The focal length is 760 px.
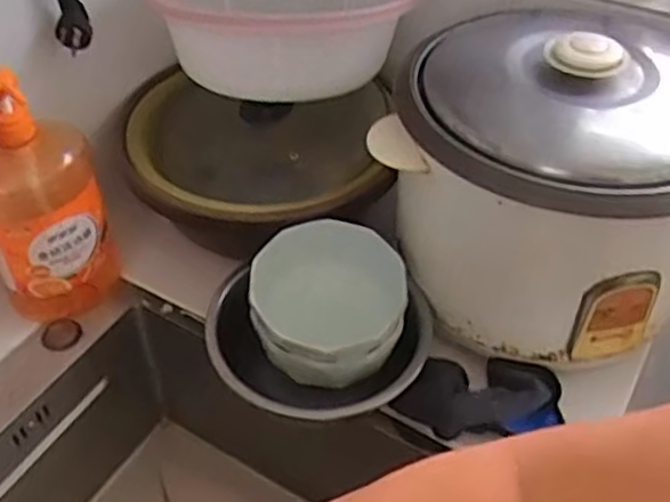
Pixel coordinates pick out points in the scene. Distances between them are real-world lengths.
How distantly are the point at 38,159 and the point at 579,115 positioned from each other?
475mm

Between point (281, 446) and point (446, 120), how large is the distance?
18.47 inches

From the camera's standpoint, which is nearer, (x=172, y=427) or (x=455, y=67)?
(x=455, y=67)

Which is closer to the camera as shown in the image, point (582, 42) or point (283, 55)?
point (582, 42)

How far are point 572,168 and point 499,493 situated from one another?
0.34 metres

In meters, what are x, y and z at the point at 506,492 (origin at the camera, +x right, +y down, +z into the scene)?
(0.063, 0.089, 0.285)

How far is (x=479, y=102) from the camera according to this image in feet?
2.08

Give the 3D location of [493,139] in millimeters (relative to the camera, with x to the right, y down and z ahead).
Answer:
(125, -88, 601)

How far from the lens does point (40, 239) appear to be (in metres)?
0.70

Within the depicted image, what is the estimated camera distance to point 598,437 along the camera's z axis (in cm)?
28.5

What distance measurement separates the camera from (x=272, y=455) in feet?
2.98

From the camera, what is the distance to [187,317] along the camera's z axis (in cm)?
80.0

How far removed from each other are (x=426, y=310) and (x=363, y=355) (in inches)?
3.50

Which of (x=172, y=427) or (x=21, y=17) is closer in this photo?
(x=21, y=17)

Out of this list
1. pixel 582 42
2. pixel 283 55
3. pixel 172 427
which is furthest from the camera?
pixel 172 427

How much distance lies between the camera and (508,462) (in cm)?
29.5

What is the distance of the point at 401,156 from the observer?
24.86 inches

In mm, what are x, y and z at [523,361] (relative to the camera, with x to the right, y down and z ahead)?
(173, 101, 711)

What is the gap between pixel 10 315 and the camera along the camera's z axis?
2.517 feet

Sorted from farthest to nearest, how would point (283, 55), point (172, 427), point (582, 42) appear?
1. point (172, 427)
2. point (283, 55)
3. point (582, 42)

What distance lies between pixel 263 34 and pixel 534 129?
25.9 cm

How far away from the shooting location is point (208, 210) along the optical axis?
2.388ft

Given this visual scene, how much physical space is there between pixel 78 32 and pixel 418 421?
47.8 cm
